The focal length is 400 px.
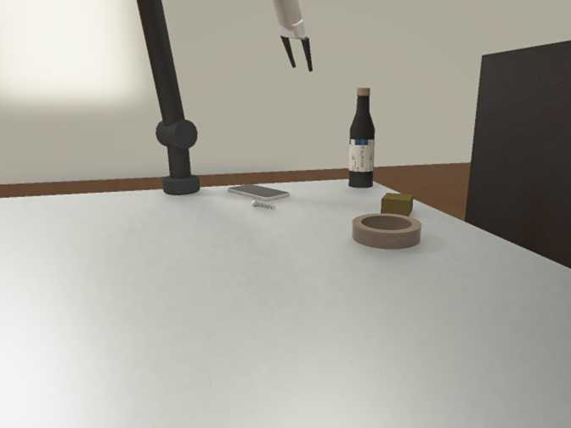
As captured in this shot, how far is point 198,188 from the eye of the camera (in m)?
0.935

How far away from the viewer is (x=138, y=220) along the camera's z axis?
0.721 meters

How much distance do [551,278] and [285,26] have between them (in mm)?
962

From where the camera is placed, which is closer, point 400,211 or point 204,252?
point 204,252

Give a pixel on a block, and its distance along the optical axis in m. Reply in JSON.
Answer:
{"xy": [397, 204], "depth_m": 0.709}

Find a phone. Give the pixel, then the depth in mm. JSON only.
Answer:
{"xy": [258, 192], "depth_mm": 887}

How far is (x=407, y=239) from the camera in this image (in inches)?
21.66

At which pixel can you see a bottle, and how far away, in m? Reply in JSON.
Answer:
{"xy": [362, 143], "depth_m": 0.922}

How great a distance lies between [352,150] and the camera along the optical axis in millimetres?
941

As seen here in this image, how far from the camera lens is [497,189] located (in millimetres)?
1043

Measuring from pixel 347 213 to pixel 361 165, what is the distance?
240 mm

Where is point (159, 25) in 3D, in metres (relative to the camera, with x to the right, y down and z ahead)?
(-0.249, -0.376, 0.813)

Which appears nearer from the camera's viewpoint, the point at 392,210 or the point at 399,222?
the point at 399,222

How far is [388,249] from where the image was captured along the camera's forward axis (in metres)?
0.551

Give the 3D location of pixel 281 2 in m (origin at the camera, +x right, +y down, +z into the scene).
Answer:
(-0.008, -0.561, 1.064)

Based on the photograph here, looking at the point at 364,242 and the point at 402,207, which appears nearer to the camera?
the point at 364,242

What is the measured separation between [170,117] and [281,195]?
29.2 centimetres

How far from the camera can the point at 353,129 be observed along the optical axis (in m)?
0.927

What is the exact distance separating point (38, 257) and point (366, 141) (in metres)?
0.673

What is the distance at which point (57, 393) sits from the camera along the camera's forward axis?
0.294 meters
